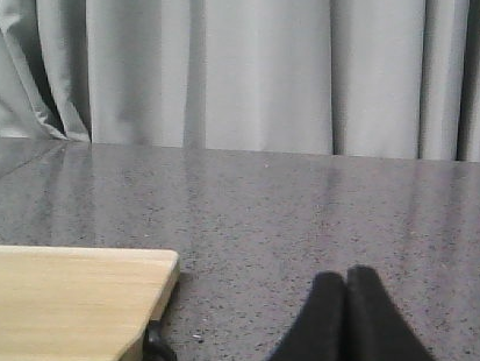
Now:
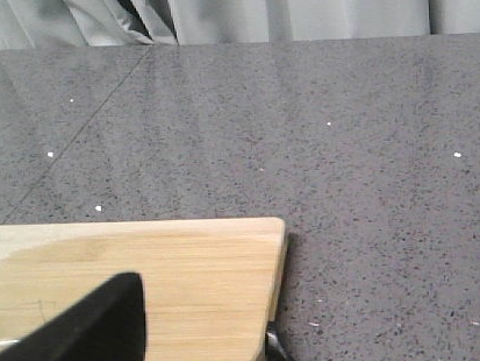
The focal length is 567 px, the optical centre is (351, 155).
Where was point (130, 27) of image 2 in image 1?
[46, 121]
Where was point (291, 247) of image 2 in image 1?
[181, 281]
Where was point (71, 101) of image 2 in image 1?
out of view
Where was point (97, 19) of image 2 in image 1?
[14, 110]
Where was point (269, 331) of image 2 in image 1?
[150, 328]
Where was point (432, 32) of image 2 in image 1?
[335, 153]
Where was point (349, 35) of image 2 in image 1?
[259, 148]
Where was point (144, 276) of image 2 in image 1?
[26, 282]
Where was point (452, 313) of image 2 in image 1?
hidden
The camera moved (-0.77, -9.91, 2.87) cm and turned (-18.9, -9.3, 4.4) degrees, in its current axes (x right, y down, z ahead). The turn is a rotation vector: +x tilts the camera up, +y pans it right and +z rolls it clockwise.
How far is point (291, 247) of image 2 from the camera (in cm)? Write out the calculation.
In image 1: (181, 281)
Lens distortion: small
With the camera's turn undone = (181, 281) rotated by (18.9, 9.3, -4.4) degrees = (283, 99)
Disparity in y = 99 - 247 = -148 px
Pixels from centre = 99 - 155 = -56 px
Depth = (focal length * move down - pixels from centre * move ahead) / disparity = (567 * (-9.91) - (-56) * 2.87) / (-148) = (-5618.97 - (-160.72)) / (-148) = -5458.25 / (-148) = 36.9 cm
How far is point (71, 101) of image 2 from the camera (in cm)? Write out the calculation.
In image 1: out of view, so can't triangulate
Depth ≈ 56.0 cm
